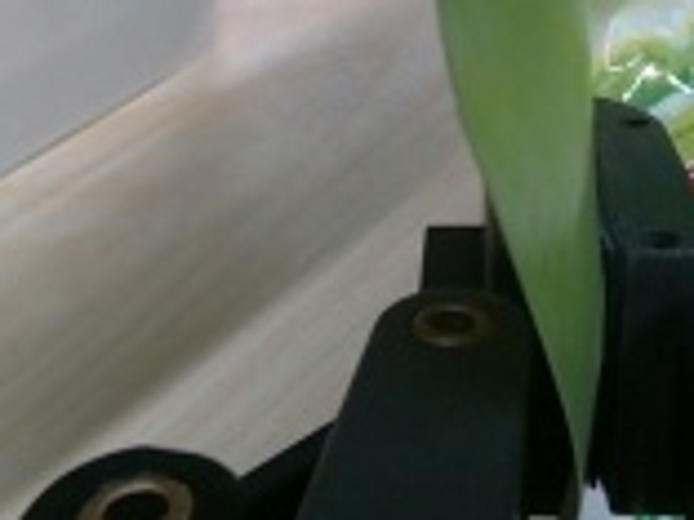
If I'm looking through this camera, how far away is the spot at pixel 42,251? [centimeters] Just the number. 19.1
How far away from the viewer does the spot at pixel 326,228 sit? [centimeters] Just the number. 19.8
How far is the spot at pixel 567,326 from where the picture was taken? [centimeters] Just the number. 8.5
